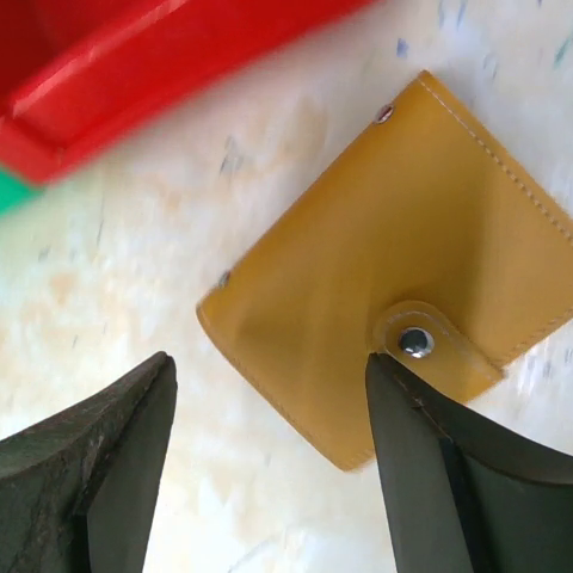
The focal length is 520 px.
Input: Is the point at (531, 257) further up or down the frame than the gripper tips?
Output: Up
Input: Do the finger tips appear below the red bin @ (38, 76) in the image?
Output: Yes
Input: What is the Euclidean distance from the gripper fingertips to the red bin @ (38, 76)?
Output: Roughly 0.098 meters
